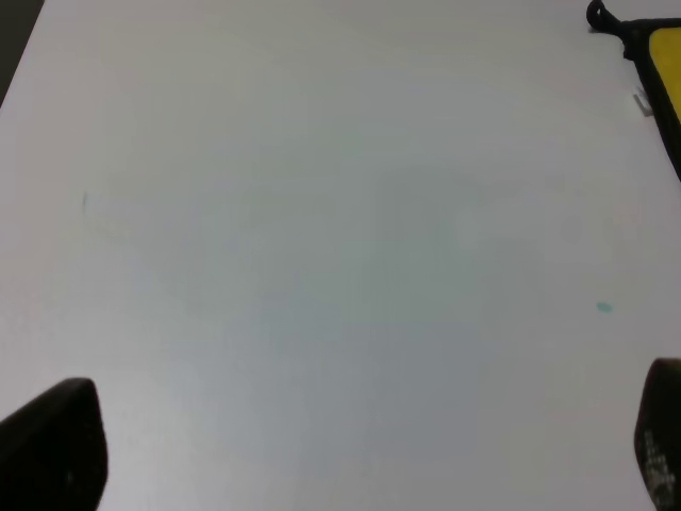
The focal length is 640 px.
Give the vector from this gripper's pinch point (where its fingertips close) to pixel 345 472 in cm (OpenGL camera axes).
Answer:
(-0.4, -9.0, -24.1)

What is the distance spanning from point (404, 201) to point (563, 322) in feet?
0.468

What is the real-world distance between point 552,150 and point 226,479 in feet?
1.155

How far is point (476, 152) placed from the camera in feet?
1.700

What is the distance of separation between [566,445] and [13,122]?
472 millimetres

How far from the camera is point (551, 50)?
0.602m

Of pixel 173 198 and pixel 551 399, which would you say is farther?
pixel 173 198

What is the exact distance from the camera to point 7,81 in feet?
1.771

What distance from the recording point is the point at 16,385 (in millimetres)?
393

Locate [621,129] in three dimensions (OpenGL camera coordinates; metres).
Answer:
(0.228, 0.108, -0.540)

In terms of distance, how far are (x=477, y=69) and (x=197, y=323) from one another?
1.118ft

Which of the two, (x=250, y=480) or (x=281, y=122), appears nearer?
(x=250, y=480)

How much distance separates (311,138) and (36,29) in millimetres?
290

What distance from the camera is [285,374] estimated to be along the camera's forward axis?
0.401 meters

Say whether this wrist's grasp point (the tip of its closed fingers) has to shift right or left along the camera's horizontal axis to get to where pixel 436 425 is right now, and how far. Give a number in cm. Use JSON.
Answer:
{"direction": "right", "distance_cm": 5.0}

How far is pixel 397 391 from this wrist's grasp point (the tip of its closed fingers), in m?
0.277

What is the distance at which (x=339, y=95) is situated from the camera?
21.78 inches

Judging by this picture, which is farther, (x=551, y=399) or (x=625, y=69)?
(x=625, y=69)

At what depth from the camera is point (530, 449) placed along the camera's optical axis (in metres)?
0.374

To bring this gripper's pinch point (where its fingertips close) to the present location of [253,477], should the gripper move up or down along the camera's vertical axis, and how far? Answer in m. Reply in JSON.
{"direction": "down", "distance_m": 0.091}

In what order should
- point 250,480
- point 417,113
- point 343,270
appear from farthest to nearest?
point 417,113, point 343,270, point 250,480

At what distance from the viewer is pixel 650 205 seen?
0.490 m

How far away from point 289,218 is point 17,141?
22.9 cm

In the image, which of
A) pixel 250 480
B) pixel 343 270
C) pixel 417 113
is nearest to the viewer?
pixel 250 480

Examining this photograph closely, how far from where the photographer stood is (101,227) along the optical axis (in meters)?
0.466

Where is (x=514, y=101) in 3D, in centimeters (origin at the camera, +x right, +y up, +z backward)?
(14.4, 13.5, -55.6)

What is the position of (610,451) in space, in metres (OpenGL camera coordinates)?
(0.042, -0.031, -0.105)
